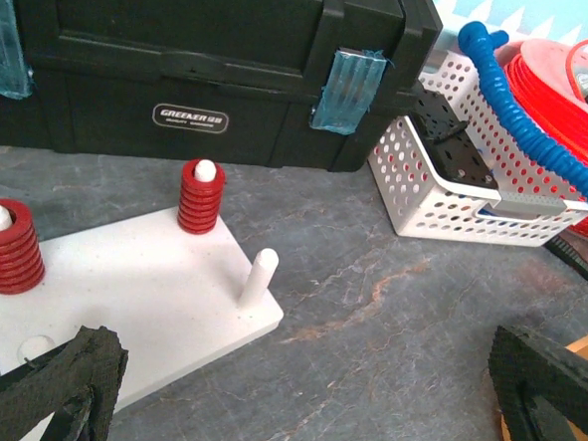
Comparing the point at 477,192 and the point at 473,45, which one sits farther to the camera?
the point at 473,45

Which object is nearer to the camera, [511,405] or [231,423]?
[511,405]

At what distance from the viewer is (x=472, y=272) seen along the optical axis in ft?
1.239

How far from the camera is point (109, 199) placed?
0.317 meters

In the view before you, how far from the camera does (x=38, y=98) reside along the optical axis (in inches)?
11.12

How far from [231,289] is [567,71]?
1.593ft

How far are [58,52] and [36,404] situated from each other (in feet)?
0.839

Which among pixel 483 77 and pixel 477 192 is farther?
pixel 483 77

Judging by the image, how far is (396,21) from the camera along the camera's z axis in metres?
0.299

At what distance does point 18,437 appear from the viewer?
65 mm

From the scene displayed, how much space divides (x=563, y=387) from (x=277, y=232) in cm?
28.4

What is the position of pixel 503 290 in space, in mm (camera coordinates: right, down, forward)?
(208, 69, 373)

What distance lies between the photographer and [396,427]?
0.254 metres

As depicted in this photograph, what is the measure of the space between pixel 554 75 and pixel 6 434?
1.927ft

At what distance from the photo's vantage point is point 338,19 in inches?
11.03

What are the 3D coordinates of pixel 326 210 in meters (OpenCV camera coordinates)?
(0.032, -0.010, 0.379)

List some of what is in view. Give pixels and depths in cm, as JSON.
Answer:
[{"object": "wide red spring", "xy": [10, 247], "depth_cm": 20.6}, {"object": "narrower red spring", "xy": [201, 197], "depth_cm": 27.0}, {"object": "bare peg", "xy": [259, 278], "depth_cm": 24.4}, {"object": "white peg plate", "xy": [134, 274], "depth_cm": 26.4}]

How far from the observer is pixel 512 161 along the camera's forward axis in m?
0.465
